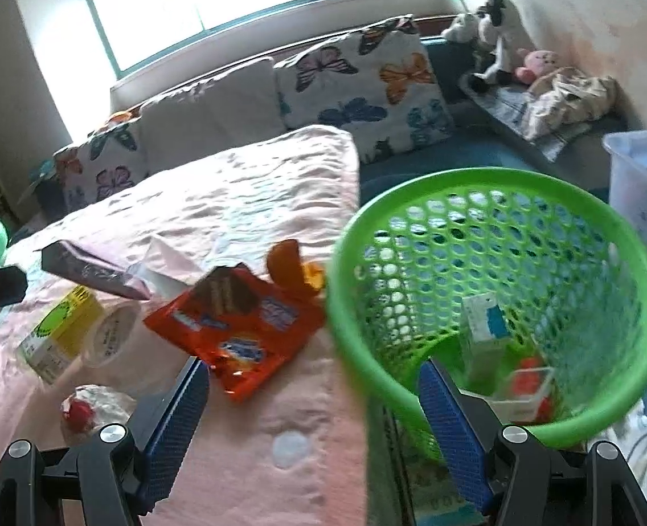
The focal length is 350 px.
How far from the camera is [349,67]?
107.0 cm

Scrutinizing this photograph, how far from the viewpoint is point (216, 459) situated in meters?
0.18

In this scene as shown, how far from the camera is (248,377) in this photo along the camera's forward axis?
20.9 cm

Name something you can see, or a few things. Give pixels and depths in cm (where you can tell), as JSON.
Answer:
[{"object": "green mesh basket", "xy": [499, 304]}, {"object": "milk carton", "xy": [482, 330], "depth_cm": 34.2}]

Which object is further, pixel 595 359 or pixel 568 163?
pixel 568 163

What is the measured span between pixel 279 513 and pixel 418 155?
1.14 meters

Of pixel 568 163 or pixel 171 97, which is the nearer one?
pixel 568 163

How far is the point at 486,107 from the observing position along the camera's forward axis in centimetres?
104.3

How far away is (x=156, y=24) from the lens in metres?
1.67

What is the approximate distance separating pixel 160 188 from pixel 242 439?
0.53m

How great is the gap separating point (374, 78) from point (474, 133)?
0.42 m

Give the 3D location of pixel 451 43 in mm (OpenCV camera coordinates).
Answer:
(497, -845, 1095)

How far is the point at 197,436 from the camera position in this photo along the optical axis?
19.2cm

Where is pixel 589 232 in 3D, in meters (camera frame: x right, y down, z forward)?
(0.250, -0.030, 0.259)

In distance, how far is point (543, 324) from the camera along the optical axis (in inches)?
14.02

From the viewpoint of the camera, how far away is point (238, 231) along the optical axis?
1.254 feet

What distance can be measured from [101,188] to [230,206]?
3.854 ft

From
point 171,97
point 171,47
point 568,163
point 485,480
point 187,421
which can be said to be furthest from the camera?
point 171,47
